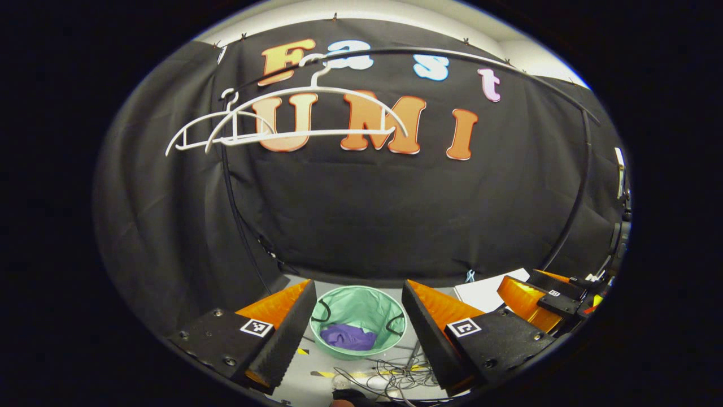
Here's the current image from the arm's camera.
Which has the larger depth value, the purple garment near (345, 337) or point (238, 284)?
Point (238, 284)
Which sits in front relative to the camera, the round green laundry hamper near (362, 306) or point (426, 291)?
Point (426, 291)
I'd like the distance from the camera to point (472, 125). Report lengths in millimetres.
627 millimetres
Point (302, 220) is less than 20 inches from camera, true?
No
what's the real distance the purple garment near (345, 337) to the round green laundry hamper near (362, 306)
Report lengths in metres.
0.215 metres
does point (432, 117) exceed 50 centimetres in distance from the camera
Yes
